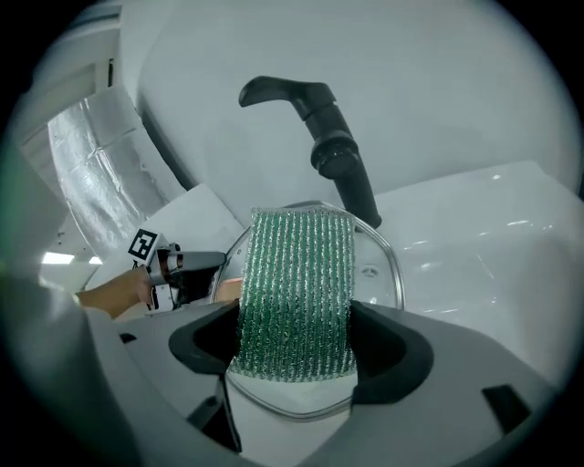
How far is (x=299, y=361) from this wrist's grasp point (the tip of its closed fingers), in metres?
0.050

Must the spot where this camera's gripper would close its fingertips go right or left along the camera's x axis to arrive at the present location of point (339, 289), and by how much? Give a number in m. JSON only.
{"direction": "right", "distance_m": 0.036}

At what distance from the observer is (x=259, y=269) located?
84 millimetres

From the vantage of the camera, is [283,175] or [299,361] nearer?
[299,361]

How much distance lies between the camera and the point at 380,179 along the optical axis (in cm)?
21.0

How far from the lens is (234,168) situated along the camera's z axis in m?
0.334

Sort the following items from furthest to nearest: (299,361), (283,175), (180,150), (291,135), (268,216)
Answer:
1. (180,150)
2. (283,175)
3. (291,135)
4. (268,216)
5. (299,361)

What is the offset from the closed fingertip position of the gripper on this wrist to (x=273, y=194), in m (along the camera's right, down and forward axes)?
(-0.044, -0.152, 0.233)

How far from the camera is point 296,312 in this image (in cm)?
7.5

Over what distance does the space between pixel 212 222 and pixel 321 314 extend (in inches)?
17.03

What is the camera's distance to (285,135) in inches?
9.24

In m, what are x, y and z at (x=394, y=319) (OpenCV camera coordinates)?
(0.046, 0.039, 0.049)

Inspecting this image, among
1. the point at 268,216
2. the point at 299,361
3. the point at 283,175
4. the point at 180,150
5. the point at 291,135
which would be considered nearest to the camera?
the point at 299,361

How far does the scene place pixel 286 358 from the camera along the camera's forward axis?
2.57 inches

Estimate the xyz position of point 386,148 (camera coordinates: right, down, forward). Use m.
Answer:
(0.147, -0.136, 0.173)

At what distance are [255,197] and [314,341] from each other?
1.196 ft

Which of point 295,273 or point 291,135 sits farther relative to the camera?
point 291,135

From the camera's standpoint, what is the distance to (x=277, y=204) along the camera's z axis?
0.354 metres

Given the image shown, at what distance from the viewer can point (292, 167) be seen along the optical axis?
10.70 inches

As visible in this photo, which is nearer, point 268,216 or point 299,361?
point 299,361

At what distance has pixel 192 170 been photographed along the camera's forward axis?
1.314ft

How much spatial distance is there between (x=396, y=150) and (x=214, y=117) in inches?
15.78

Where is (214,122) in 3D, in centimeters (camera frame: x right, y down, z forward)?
(-19.9, -28.1, 26.4)

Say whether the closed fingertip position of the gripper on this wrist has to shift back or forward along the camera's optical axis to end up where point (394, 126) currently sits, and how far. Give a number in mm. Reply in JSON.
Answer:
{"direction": "forward", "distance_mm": 40}

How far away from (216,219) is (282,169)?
0.274 m

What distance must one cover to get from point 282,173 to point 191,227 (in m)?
0.305

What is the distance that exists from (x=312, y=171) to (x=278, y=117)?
4.92 inches
